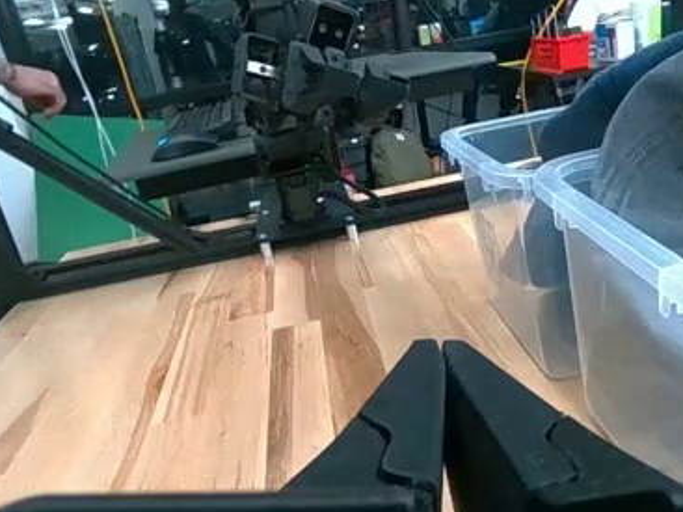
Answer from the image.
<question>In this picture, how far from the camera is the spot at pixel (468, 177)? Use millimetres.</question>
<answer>Approximately 440 mm.</answer>
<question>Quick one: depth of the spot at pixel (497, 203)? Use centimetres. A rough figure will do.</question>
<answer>It's 39 cm away.</answer>
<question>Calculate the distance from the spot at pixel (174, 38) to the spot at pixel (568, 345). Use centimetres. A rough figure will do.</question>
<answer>Best guess: 366 cm.</answer>
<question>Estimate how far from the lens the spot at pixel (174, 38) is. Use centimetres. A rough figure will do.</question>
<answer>Maybe 361 cm.</answer>
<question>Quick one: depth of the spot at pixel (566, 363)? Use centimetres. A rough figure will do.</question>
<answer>Looks like 39 cm.</answer>
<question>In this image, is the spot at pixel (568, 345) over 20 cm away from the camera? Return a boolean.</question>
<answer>true</answer>
